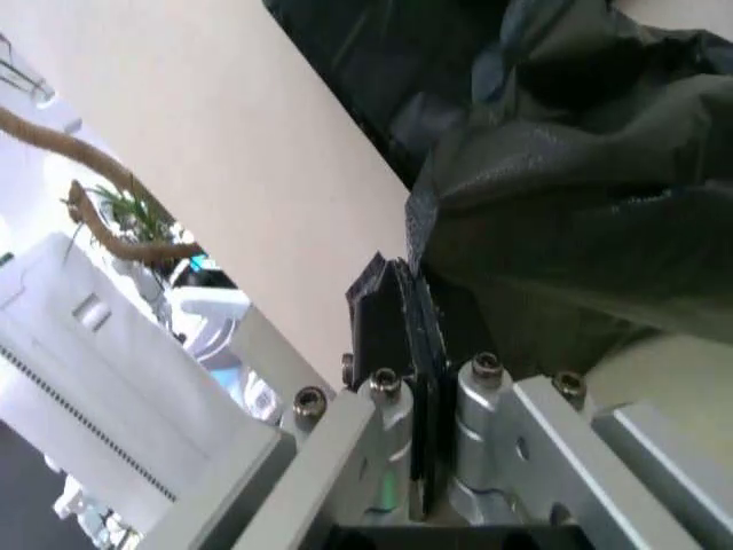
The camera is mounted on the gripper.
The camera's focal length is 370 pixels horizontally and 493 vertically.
In this image, is the point at [132, 457] over 80cm away from the camera? Write 1 for yes and 0 for no.
1
From the camera, how far is the point at [132, 94]?
~58.5cm
Say the depth of the point at [265, 280].
~68.7cm
